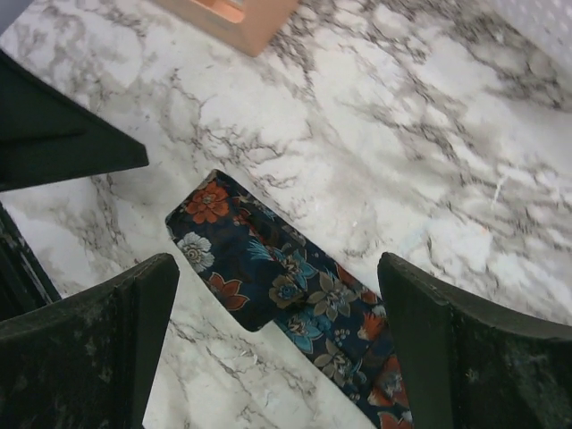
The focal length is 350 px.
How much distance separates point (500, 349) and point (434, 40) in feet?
0.909

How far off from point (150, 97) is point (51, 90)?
0.174 meters

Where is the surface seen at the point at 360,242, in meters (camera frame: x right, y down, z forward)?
(0.052, 0.018, 0.252)

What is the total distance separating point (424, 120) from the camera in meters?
0.260

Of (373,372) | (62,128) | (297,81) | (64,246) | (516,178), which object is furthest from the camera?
(64,246)

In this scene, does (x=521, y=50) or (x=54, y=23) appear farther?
(x=54, y=23)

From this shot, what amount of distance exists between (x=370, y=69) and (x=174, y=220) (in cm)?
19.3

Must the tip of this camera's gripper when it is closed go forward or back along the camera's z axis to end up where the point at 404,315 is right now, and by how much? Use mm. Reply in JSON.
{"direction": "back", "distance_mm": 35}

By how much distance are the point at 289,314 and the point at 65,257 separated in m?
0.220

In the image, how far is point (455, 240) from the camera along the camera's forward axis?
0.772 ft

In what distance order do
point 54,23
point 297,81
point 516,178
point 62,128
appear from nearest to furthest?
point 62,128, point 516,178, point 297,81, point 54,23

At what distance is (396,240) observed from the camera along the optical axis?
9.66 inches

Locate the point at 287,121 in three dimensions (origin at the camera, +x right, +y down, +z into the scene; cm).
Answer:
(-0.1, -8.0, 29.1)

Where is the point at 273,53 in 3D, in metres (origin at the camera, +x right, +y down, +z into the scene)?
(-0.013, -0.146, 0.310)

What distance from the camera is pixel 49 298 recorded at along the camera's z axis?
1.034 feet

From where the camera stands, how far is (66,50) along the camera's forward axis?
386 millimetres

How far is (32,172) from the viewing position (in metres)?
0.174

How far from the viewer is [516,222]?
0.749ft

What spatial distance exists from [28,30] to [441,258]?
515 mm

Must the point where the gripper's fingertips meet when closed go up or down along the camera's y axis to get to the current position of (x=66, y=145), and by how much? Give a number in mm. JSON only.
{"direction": "up", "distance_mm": 57}

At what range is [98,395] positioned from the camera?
0.292 ft

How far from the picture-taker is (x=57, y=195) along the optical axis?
33.9cm

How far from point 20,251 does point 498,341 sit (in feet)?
1.334

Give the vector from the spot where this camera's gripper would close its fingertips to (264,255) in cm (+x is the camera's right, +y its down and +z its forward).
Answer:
(-0.9, 0.3, 6.3)

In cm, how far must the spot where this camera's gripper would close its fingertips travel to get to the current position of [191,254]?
8.7

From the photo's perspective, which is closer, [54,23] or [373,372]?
[373,372]

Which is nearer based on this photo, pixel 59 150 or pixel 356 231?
pixel 59 150
